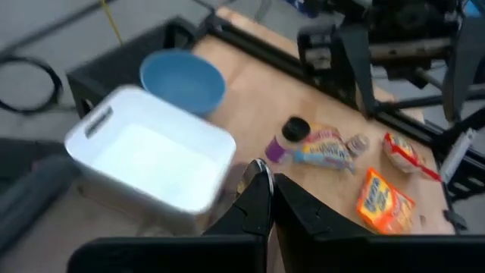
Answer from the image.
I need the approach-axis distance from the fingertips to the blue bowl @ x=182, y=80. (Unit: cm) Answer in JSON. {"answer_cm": 39.7}
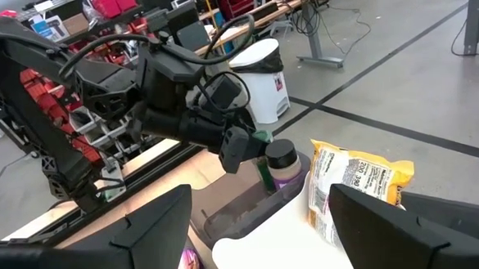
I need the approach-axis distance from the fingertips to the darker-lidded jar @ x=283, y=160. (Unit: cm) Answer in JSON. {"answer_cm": 24.5}
